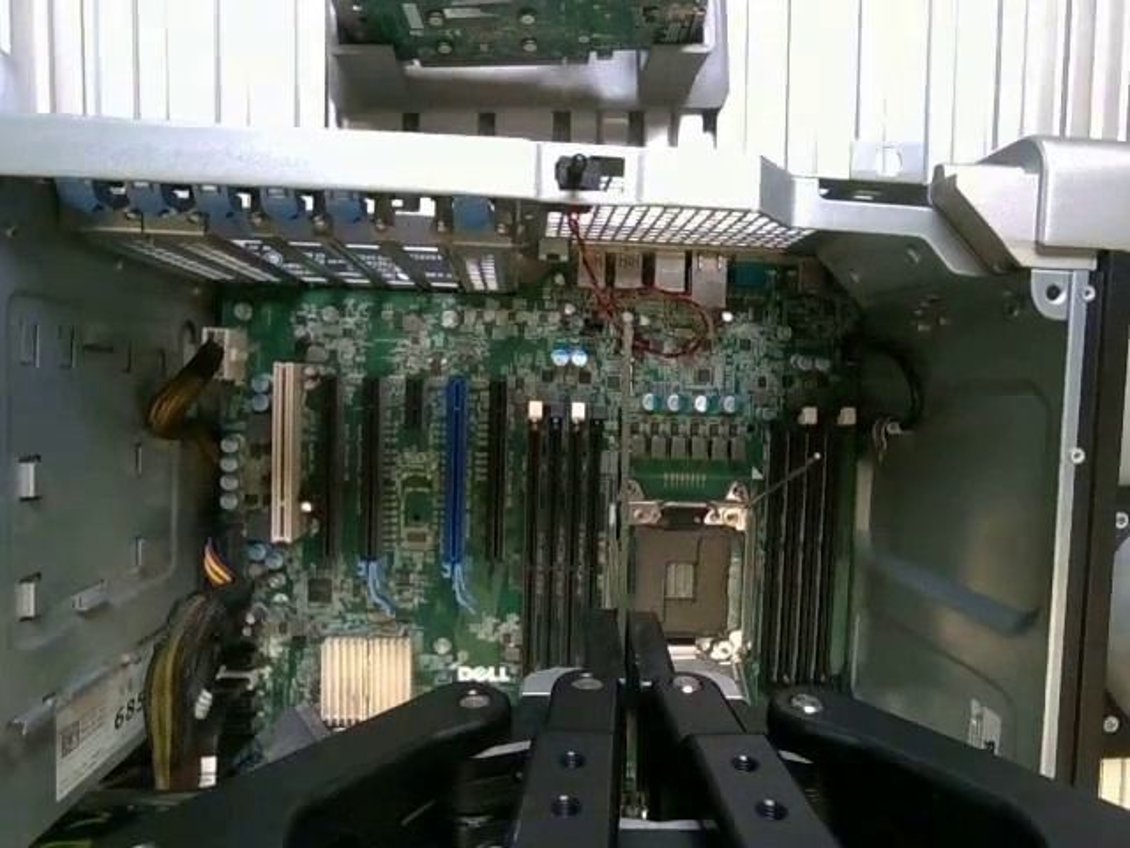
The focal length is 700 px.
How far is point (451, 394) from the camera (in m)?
0.34
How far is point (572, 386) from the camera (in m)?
0.35
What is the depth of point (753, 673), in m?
0.37
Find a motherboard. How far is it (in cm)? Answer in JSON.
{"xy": [461, 472], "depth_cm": 34.5}
